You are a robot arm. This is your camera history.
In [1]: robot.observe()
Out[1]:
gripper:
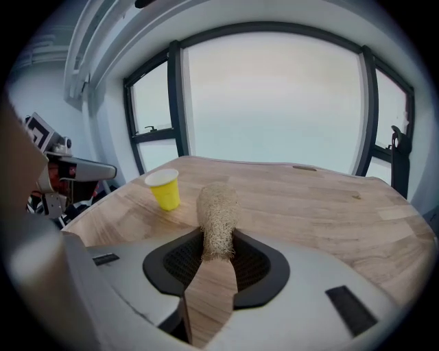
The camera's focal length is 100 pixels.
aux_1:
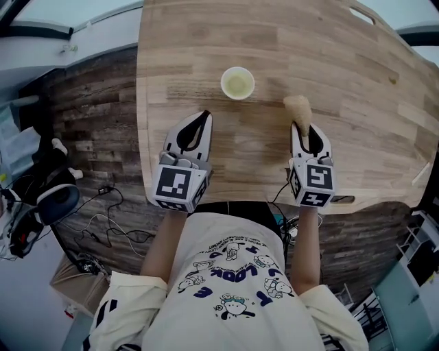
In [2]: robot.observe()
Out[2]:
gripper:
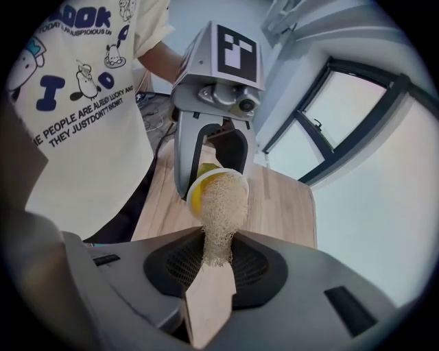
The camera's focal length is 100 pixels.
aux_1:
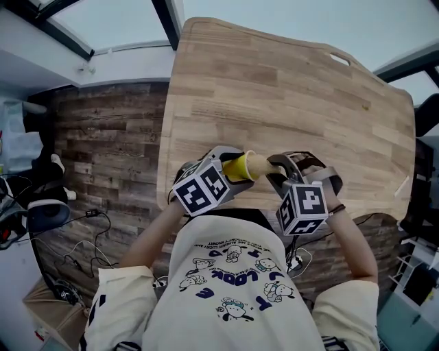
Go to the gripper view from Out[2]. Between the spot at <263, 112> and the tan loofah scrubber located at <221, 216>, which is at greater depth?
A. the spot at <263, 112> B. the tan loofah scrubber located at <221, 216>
A
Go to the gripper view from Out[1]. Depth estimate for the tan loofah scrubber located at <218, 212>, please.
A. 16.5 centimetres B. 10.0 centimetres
B
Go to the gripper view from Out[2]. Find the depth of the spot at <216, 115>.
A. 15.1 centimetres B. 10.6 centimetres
B
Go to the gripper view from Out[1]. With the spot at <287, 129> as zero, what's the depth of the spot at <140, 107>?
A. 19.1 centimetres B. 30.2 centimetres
B
